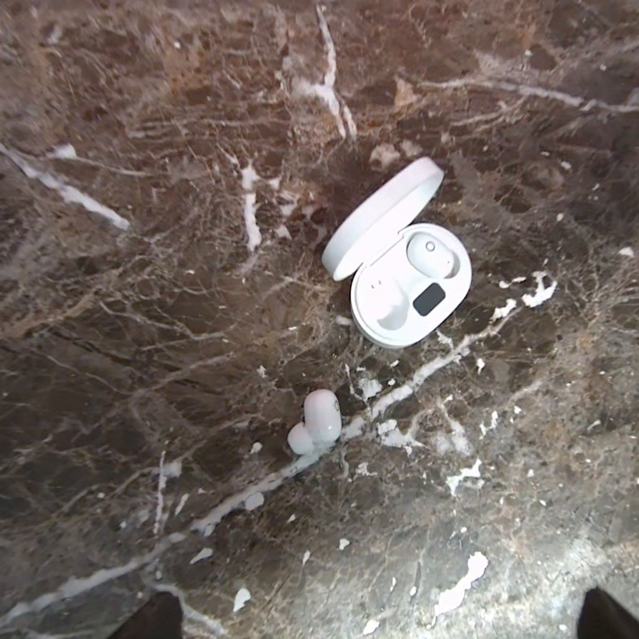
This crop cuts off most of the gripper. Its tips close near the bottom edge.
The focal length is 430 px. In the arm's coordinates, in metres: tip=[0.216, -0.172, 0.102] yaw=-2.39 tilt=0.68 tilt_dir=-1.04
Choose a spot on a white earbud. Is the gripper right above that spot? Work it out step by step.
White earbud: pixel (432, 256)
Where the gripper would land: (333, 540)
Gap right in the picture ≈ 0.039 m
Gap up in the picture ≈ 0.112 m
Picture right, in the arm's axes = (cos(yaw), sin(yaw)) = (cos(-2.39), sin(-2.39)) = (-0.731, -0.683)
Picture up, in the arm's axes = (-sin(yaw), cos(yaw)) = (0.683, -0.731)
Move = gap right * picture right + gap up * picture up = 0.039 * (-0.731, -0.683) + 0.112 * (0.683, -0.731) = (0.048, -0.109) m
Goal = tip + move = (0.216, -0.172) + (0.048, -0.109) = (0.264, -0.281) m
Distance to move = sqrt(0.048^2 + (-0.109)^2) = 0.119 m
Lined up (within 0.02 m)? 0.119 >= 0.02, so no
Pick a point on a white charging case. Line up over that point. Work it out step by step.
White charging case: pixel (377, 272)
Where the gripper would land: (333, 540)
Gap right in the picture ≈ 0.016 m
Gap up in the picture ≈ 0.106 m
Picture right, in the arm's axes = (cos(yaw), sin(yaw)) = (cos(-2.39), sin(-2.39)) = (-0.731, -0.683)
Picture up, in the arm's axes = (-sin(yaw), cos(yaw)) = (0.683, -0.731)
Move = gap right * picture right + gap up * picture up = 0.016 * (-0.731, -0.683) + 0.106 * (0.683, -0.731) = (0.061, -0.088) m
Goal = tip + move = (0.216, -0.172) + (0.061, -0.088) = (0.277, -0.260) m
Distance to move = sqrt(0.061^2 + (-0.088)^2) = 0.107 m
Lined up to begin with (within 0.02 m)? 0.107 >= 0.02, so no
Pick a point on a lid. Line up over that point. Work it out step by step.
Lid: pixel (402, 197)
Where the gripper would land: (333, 540)
Gap right in the picture ≈ 0.019 m
Gap up in the picture ≈ 0.119 m
Picture right, in the arm's axes = (cos(yaw), sin(yaw)) = (cos(-2.39), sin(-2.39)) = (-0.731, -0.683)
Picture up, in the arm's axes = (-sin(yaw), cos(yaw)) = (0.683, -0.731)
Move = gap right * picture right + gap up * picture up = 0.019 * (-0.731, -0.683) + 0.119 * (0.683, -0.731) = (0.067, -0.100) m
Goal = tip + move = (0.216, -0.172) + (0.067, -0.100) = (0.283, -0.272) m
Distance to move = sqrt(0.067^2 + (-0.100)^2) = 0.120 m
Lined up to begin with (within 0.02 m)? 0.120 >= 0.02, so no
